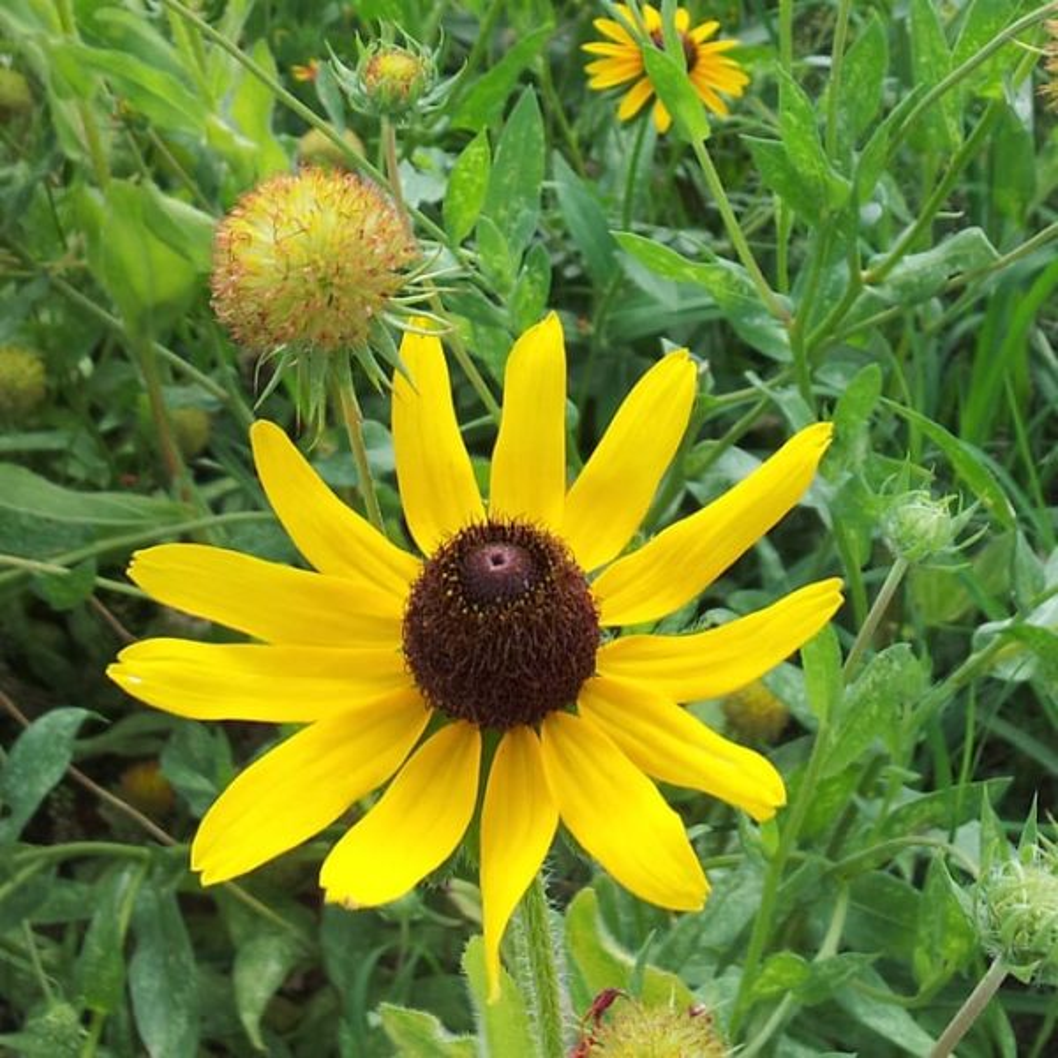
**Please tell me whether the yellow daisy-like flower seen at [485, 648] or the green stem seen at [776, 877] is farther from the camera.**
the green stem

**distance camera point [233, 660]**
23 cm

